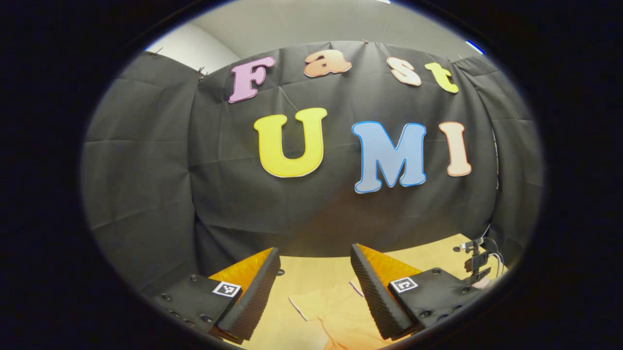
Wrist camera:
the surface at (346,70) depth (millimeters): 655
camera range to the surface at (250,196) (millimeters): 720
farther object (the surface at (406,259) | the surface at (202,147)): surface at (202,147)
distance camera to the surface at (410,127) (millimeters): 600
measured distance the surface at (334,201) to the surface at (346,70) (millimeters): 810
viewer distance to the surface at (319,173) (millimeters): 667
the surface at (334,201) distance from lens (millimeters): 667
